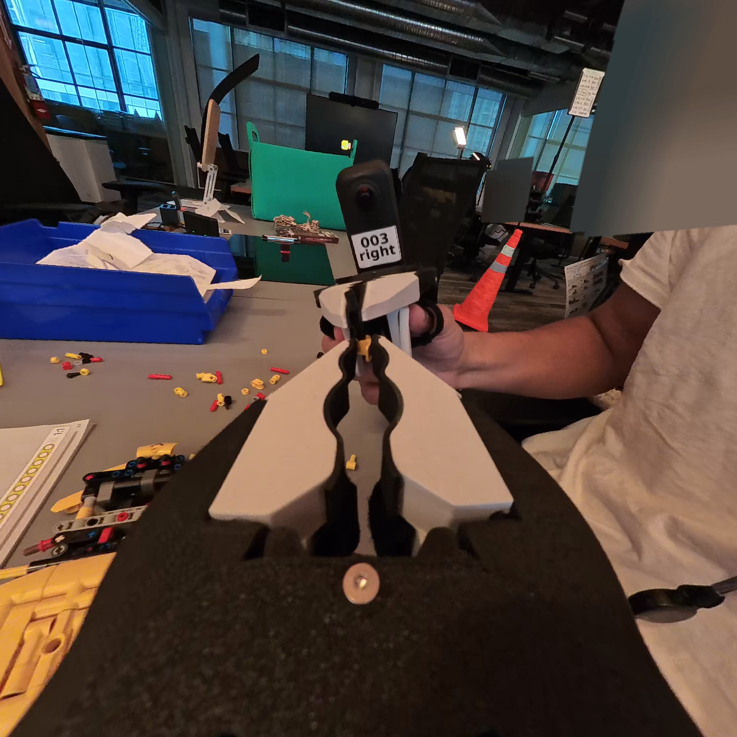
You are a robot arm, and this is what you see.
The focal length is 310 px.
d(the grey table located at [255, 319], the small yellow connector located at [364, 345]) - 432 millimeters
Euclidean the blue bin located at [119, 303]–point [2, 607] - 342 millimeters
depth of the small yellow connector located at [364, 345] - 142 millimeters
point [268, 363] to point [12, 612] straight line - 311 millimeters
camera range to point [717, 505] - 194 millimeters
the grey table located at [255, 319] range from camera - 523 millimeters
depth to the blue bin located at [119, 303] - 378 millimeters
